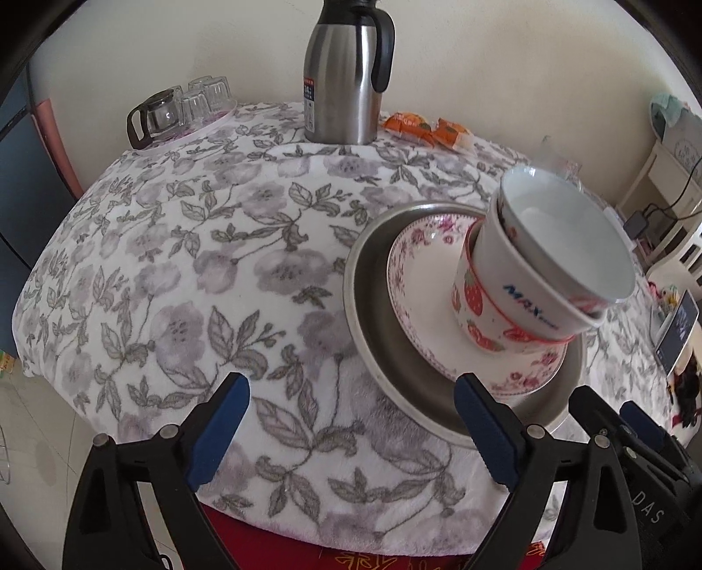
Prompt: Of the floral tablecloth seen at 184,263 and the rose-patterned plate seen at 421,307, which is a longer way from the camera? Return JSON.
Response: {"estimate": "floral tablecloth"}

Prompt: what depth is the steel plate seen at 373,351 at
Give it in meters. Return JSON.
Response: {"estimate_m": 0.164}

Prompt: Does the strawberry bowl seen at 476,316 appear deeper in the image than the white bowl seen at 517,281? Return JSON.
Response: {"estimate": true}

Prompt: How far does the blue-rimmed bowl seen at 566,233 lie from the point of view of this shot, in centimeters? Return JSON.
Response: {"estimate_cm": 14.4}

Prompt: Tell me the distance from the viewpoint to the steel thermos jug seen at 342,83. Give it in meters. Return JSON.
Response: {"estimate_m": 0.291}

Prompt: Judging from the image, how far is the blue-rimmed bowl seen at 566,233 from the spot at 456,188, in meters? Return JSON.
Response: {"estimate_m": 0.239}

